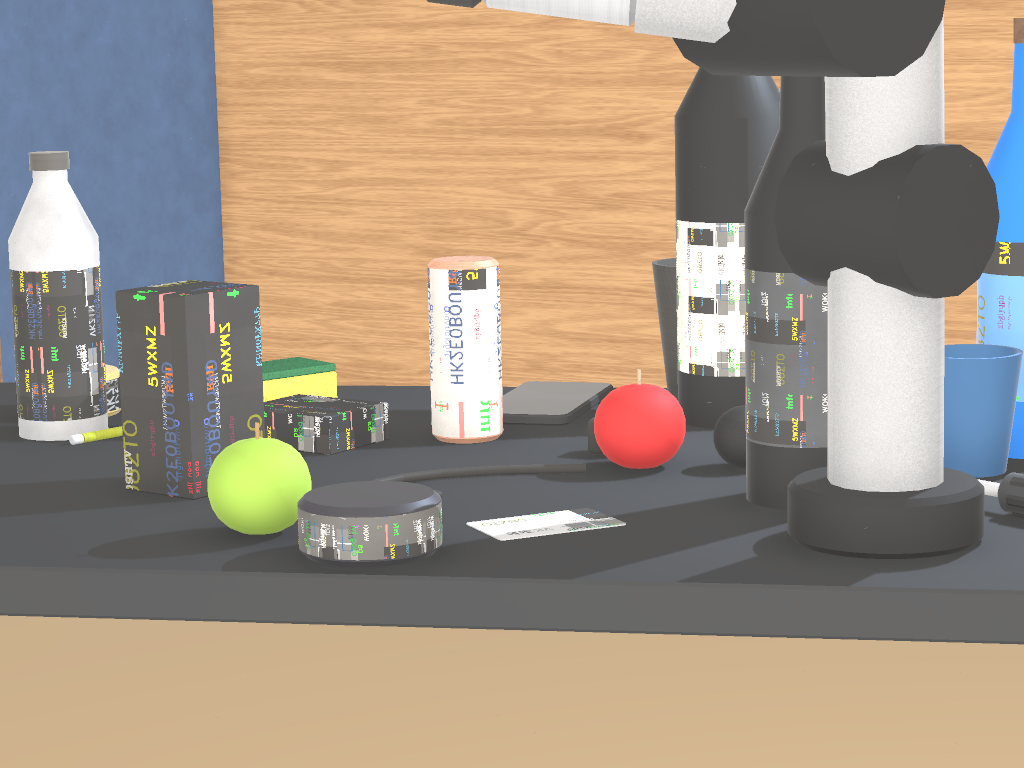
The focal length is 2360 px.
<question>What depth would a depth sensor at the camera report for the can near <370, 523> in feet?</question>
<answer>That's 4.4 feet.</answer>
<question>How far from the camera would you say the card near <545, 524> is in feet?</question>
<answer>Roughly 4.8 feet from the viewpoint.</answer>
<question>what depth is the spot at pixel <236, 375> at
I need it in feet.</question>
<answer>About 5.2 feet.</answer>
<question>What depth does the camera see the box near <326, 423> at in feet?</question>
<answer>5.6 feet or so.</answer>
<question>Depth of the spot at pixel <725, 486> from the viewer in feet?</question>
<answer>Its depth is about 5.1 feet.</answer>
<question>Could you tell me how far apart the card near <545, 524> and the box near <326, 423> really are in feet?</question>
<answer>Looks like 1.0 feet.</answer>
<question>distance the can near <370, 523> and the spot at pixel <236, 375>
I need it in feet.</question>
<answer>That's roughly 0.9 feet.</answer>
